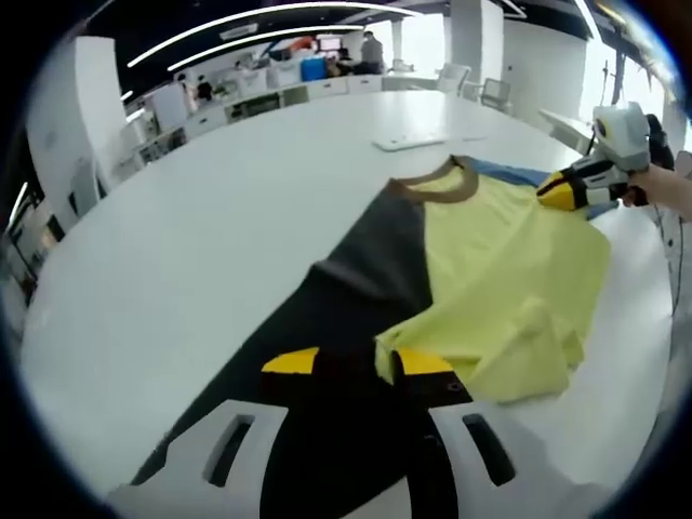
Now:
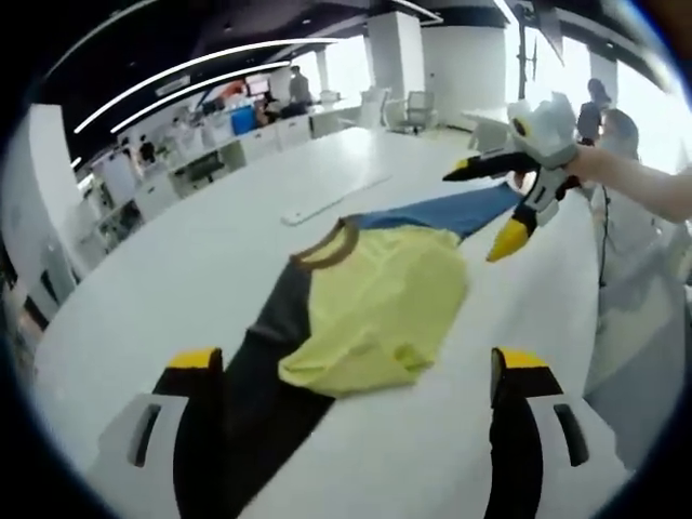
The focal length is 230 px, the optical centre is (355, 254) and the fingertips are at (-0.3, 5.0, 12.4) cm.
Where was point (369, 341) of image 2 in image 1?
[539, 318]
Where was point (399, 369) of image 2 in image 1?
[562, 366]
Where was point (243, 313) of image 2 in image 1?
[316, 244]
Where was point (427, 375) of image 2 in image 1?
[576, 378]
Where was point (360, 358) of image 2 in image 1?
[530, 345]
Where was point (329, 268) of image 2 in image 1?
[447, 206]
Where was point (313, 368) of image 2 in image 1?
[454, 356]
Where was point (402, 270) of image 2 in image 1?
[545, 233]
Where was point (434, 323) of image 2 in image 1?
[581, 306]
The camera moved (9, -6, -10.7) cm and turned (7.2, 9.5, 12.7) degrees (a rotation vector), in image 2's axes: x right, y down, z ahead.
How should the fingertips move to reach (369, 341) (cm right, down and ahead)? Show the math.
In image 1: (539, 318)
Lens distortion: too large to triangulate
Depth by eye ≈ 22.7 cm
Right of the camera ≈ 1.5 cm
Down from the camera ≈ 9.1 cm
Offset = (right, down, depth) − fingertips = (1.5, 9.1, 22.7) − (-0.3, 5.0, 12.4) = (1.8, 4.1, 10.3) cm
Between the fingers? no
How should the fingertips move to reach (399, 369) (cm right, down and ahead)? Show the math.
In image 1: (562, 366)
Lens distortion: too large to triangulate
Depth by eye ≈ 20.9 cm
Right of the camera ≈ 4.5 cm
Down from the camera ≈ 11.6 cm
Offset = (right, down, depth) − fingertips = (4.5, 11.6, 20.9) − (-0.3, 5.0, 12.4) = (4.8, 6.6, 8.5) cm
Between the fingers? no
